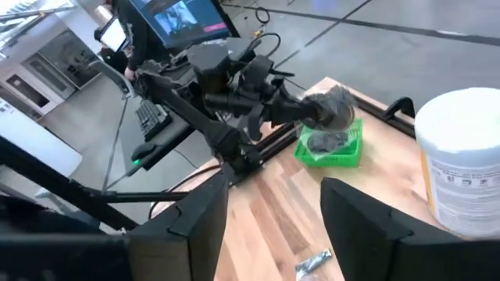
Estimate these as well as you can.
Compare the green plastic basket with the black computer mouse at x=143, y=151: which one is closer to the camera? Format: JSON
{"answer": "green plastic basket"}
